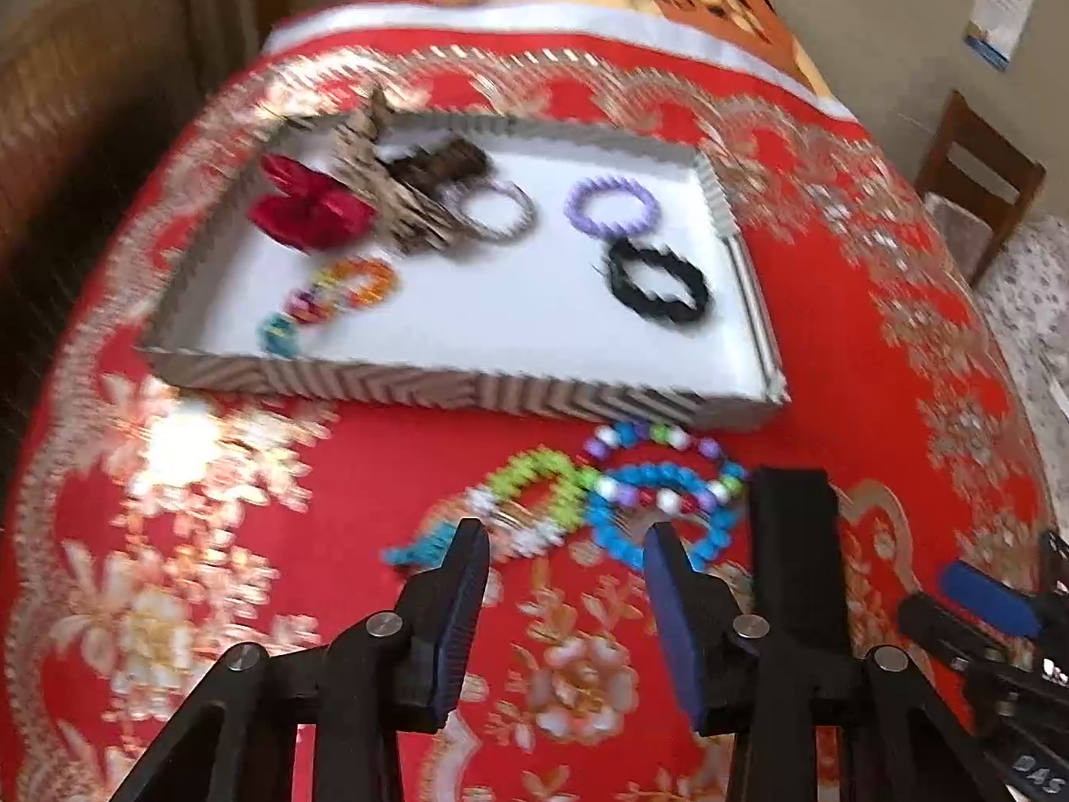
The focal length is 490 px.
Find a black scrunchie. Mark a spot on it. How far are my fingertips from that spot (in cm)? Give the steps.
Where the fingertips would meet: pixel (562, 548), depth ~ 13.1 cm
Black scrunchie: pixel (663, 309), depth ~ 26.3 cm
Forward = object depth - fingertip depth = 26.3 - 13.1 = 13.2 cm
Right of the fingertips ~ 5.6 cm
Down from the fingertips ~ -9.8 cm
Distance = sqrt(forward**2 + right**2 + down**2) = sqrt(13.2**2 + 5.6**2 + (-9.8)**2) = 17.4 cm
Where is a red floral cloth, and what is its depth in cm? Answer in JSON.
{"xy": [170, 529], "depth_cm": 17.3}
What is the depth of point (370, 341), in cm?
23.6
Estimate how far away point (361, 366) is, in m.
0.188
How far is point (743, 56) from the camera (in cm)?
41.1
